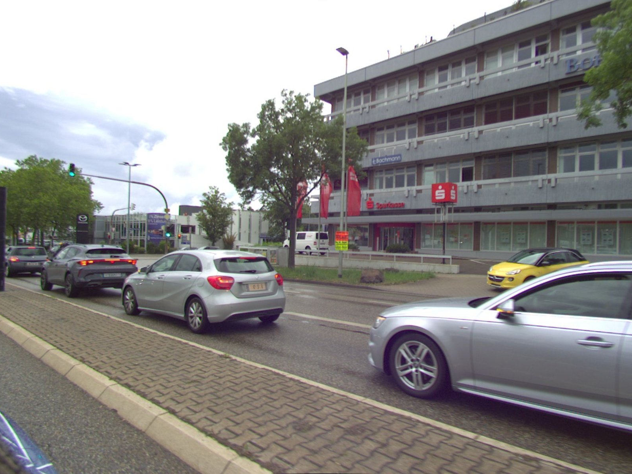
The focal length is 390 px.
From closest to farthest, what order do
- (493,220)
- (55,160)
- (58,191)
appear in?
1. (493,220)
2. (58,191)
3. (55,160)

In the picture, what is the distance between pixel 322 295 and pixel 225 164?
11056 millimetres

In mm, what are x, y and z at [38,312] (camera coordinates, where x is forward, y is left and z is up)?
(8254, 5697, -1502)

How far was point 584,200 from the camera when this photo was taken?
77.6ft

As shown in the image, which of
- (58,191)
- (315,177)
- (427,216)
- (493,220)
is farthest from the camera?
(58,191)

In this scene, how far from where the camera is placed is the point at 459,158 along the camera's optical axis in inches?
1199

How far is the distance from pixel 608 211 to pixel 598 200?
3.78 feet

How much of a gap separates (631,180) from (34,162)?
83257mm

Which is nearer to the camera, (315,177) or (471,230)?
(315,177)

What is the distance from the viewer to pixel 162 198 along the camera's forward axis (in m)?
30.7

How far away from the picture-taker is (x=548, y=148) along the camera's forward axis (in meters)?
26.2

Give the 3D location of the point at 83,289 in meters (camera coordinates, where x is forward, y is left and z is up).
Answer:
(11.26, 6.53, -1.43)

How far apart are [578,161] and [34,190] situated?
6813 centimetres

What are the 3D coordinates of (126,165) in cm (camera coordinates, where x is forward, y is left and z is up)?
(4349, 2070, 757)

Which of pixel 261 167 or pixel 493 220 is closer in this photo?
pixel 261 167

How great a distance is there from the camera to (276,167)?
1804 cm

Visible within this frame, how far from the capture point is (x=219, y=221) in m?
66.1

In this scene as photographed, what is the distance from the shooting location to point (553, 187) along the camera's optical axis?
2477 centimetres

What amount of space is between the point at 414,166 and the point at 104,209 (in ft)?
216

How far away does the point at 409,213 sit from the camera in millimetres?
33615

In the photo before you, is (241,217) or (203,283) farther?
(241,217)

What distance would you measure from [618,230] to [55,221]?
6761cm

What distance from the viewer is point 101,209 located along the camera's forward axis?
7686cm
